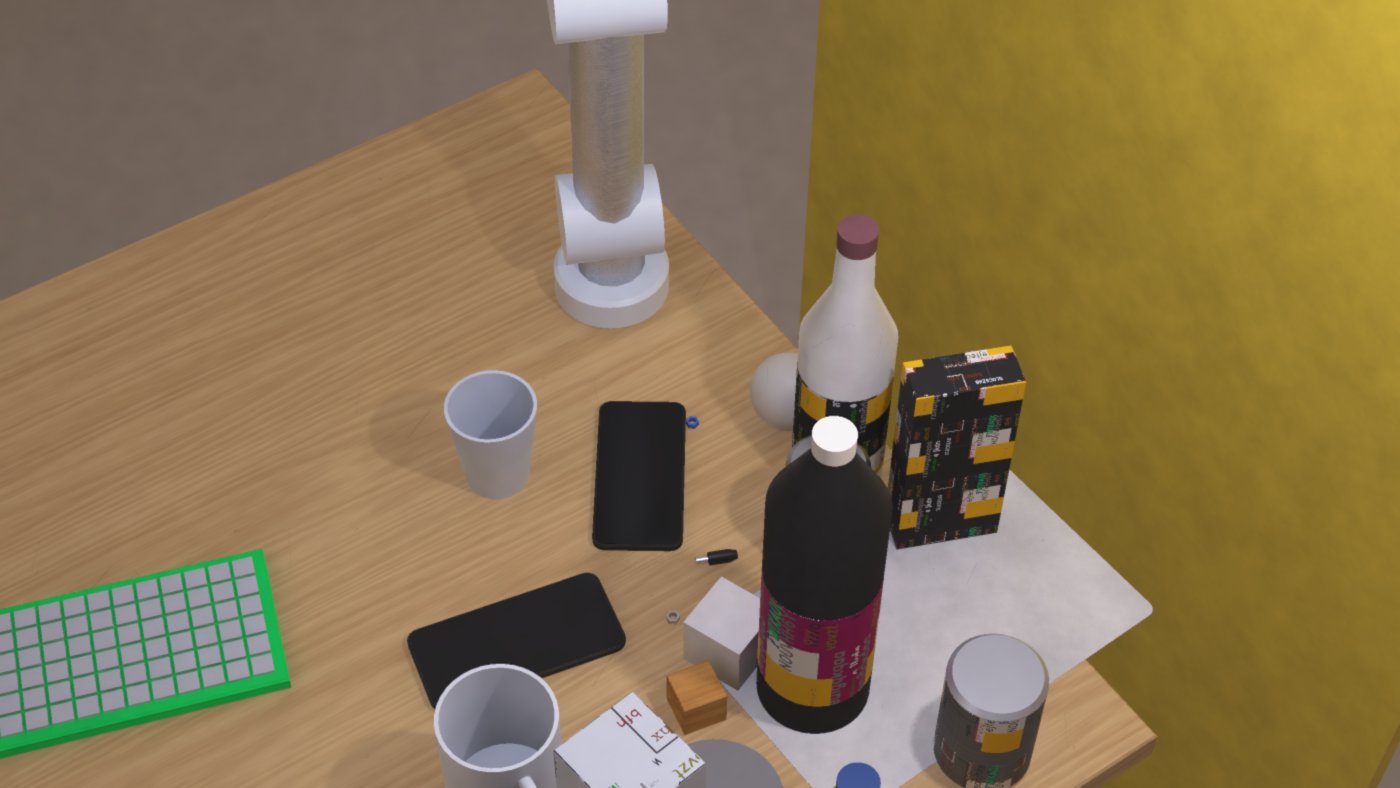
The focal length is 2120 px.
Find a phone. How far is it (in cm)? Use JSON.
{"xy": [521, 634], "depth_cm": 166.4}
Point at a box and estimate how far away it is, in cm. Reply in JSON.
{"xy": [953, 445], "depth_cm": 163.3}
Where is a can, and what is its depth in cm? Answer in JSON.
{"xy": [990, 711], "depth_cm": 150.4}
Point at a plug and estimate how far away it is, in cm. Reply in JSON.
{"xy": [718, 557], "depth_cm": 171.0}
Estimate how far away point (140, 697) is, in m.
1.616
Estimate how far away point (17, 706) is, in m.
1.610
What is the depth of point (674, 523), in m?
1.734
